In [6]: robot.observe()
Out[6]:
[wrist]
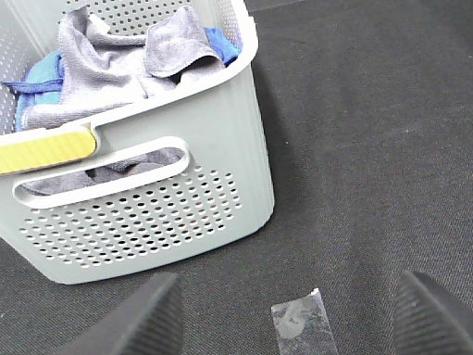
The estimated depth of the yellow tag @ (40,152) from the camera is 290 millimetres.
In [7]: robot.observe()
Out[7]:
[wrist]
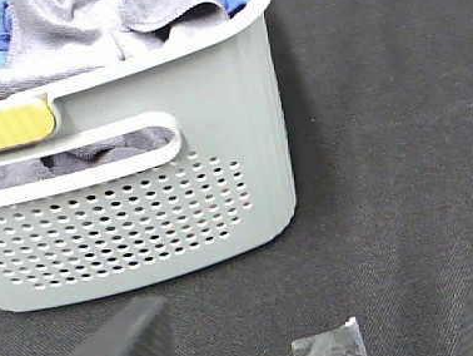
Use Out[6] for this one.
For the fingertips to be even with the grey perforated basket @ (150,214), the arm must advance 236 millimetres.
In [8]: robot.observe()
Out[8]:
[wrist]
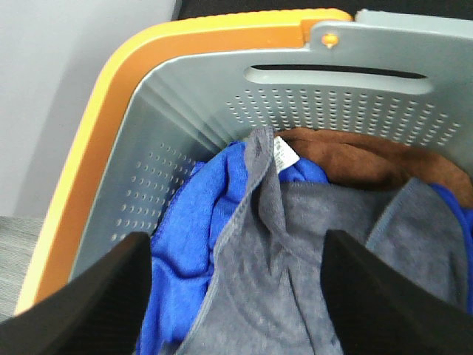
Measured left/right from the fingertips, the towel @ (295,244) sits 42 millimetres right.
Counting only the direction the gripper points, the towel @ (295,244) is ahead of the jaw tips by 105 millimetres.
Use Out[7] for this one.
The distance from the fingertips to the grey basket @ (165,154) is 233 millimetres.
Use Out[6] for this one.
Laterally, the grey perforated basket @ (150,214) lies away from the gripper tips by 106 millimetres left.
